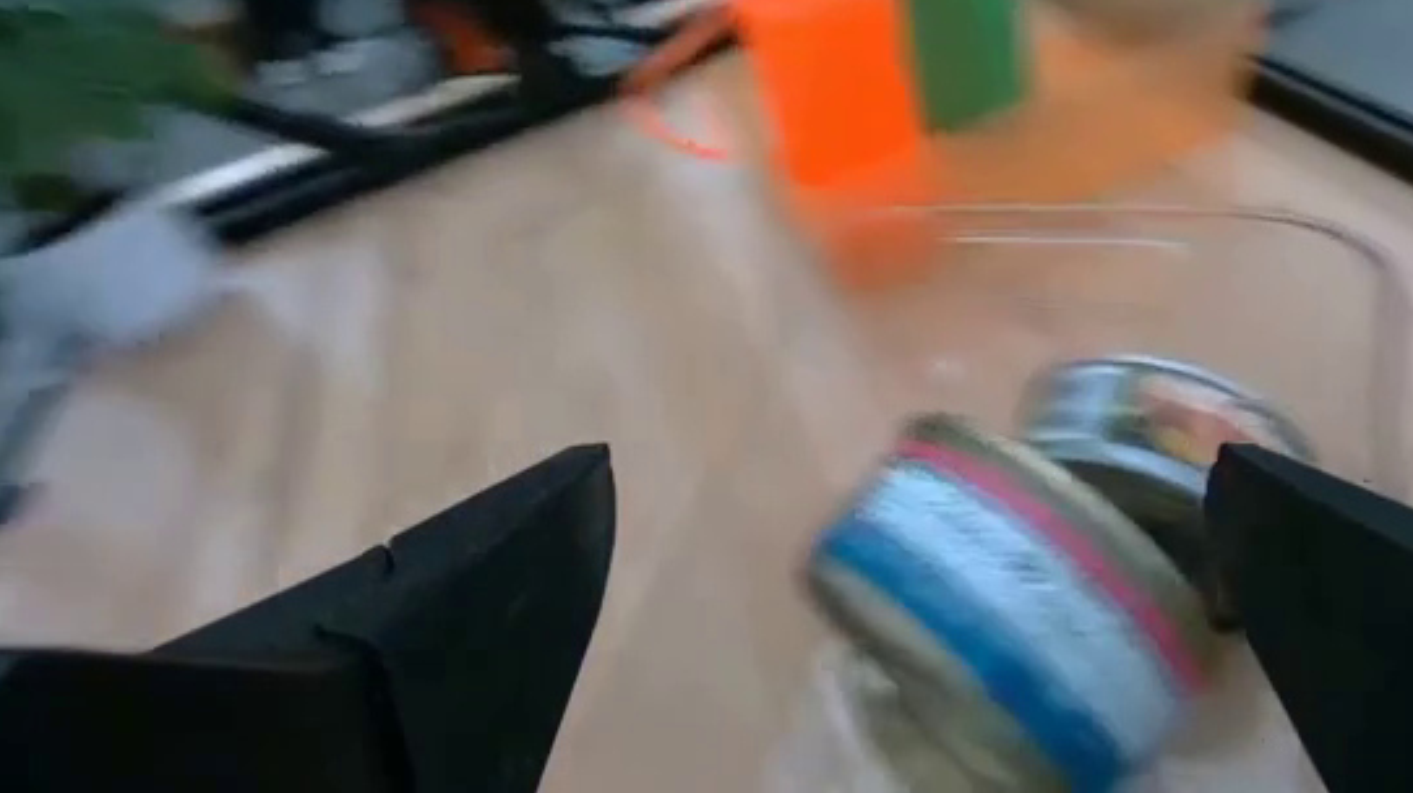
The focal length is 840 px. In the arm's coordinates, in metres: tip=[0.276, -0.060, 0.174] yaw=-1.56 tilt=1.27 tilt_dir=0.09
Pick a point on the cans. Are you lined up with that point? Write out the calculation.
Cans: at (1018, 575)
Spot straight below the gripper: (979, 722)
Gap right in the picture ≈ 0.012 m
Gap up in the picture ≈ 0.020 m
Picture right, in the arm's axes = (cos(yaw), sin(yaw)) = (cos(-1.56), sin(-1.56)) = (0.011, -1.000)
Picture up, in the arm's axes = (-sin(yaw), cos(yaw)) = (1.000, 0.011)
Move = gap right × picture right + gap up × picture up = 0.012 × (0.011, -1.000) + 0.020 × (1.000, 0.011) = (0.020, -0.012) m
Target = tip + move = (0.276, -0.060) + (0.020, -0.012) = (0.296, -0.072) m
Length of the move = √(0.020² + (-0.012)²) = 0.023 m
Lined up (within 0.02 m)? 0.023 ≥ 0.02, so no
